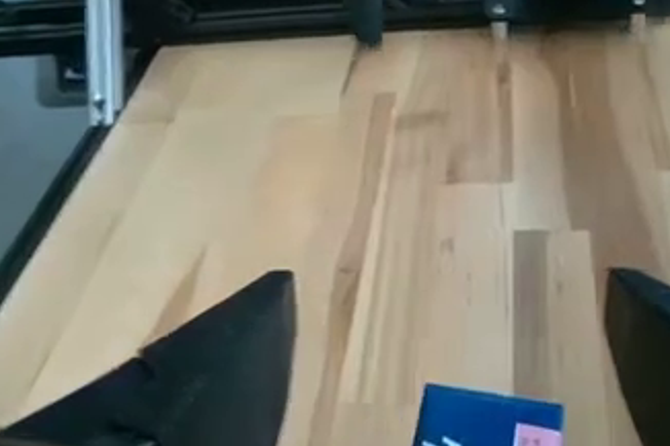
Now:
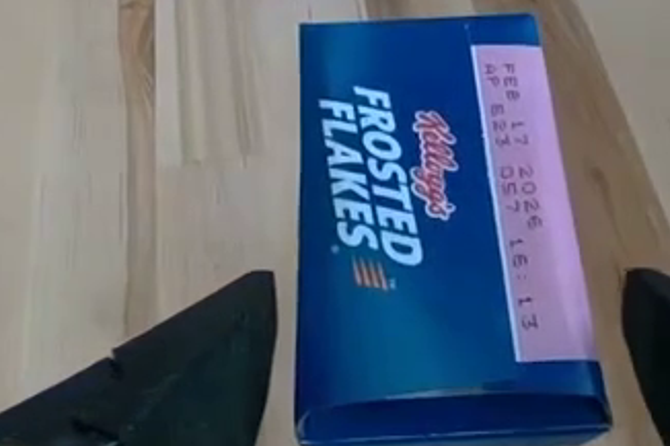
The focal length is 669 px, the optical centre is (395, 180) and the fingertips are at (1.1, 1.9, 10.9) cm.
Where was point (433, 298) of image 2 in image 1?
out of view
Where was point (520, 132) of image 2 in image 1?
out of view
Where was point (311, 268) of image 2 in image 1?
out of view
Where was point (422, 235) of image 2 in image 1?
out of view
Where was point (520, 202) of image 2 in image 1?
out of view
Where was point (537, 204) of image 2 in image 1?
out of view
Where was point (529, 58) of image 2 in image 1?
[549, 438]
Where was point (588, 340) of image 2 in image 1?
out of view
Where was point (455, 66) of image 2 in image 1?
[503, 435]
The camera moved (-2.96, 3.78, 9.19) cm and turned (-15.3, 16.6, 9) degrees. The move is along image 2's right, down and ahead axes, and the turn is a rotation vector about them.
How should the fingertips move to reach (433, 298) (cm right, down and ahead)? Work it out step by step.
In image 1: out of view, so can't triangulate
Estimated depth ~ 9.2 cm
Right of the camera = (x - centre x) * depth / focal length = (433 - 395) * 9.2 / 669 = 0.5 cm
Down from the camera = (y - centre y) * depth / focal length = (298 - 180) * 9.2 / 669 = 1.6 cm
From the fingertips = (right, down, depth) - fingertips = (0.5, 1.6, 9.2) - (1.1, 1.9, 10.9) = (-0.6, -0.3, -1.7) cm
Between the fingers? yes
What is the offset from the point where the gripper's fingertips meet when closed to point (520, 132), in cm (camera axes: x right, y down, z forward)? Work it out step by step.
In image 1: out of view, so can't triangulate
Estimated depth ~ 10.6 cm
Right of the camera = (x - centre x) * depth / focal length = (520 - 395) * 10.6 / 669 = 2.0 cm
Down from the camera = (y - centre y) * depth / focal length = (132 - 180) * 10.6 / 669 = -0.8 cm
From the fingertips = (right, down, depth) - fingertips = (2.0, -0.8, 10.6) - (1.1, 1.9, 10.9) = (0.9, -2.7, -0.3) cm
Between the fingers? no
